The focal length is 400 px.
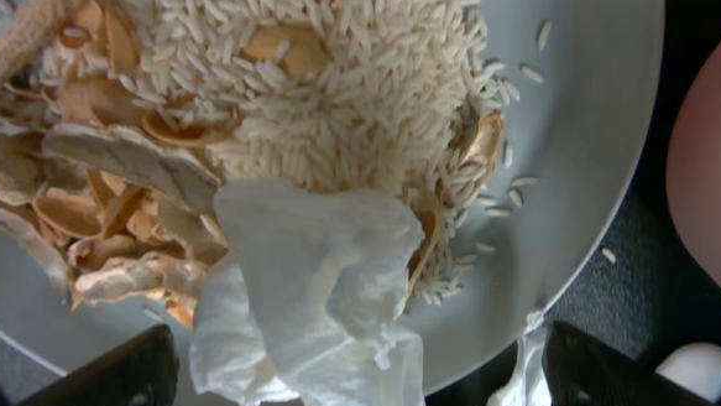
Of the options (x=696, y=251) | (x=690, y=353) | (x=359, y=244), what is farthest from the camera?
(x=690, y=353)

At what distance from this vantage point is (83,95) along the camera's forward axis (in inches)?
3.43

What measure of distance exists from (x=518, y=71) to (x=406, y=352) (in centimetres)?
7.6

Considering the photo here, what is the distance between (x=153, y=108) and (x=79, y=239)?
5.1 centimetres

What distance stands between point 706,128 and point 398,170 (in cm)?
7.4

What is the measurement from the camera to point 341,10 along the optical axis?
0.09m

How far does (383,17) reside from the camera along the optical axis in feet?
0.30

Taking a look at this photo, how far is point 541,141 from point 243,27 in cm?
8.1

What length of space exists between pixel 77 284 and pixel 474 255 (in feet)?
0.38

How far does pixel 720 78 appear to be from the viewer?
0.10 metres

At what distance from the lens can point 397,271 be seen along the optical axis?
89 mm

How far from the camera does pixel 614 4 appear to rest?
89 millimetres

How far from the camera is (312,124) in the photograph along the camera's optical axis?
89 millimetres

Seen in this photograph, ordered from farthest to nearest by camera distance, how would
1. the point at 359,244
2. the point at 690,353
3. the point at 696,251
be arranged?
the point at 690,353 → the point at 696,251 → the point at 359,244

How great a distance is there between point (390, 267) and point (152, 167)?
55 millimetres

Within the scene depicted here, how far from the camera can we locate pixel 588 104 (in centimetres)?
10.0

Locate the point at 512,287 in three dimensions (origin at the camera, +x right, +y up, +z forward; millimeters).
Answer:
(43, -24, 114)

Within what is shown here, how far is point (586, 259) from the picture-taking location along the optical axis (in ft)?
0.34

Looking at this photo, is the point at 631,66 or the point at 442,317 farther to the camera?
the point at 442,317

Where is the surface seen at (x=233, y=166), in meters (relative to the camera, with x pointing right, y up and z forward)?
(-0.028, 0.008, 0.090)

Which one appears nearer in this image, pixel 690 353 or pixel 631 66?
pixel 631 66

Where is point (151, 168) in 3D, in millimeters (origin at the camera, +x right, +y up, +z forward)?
(-45, 7, 86)

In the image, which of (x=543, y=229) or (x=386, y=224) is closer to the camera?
(x=386, y=224)
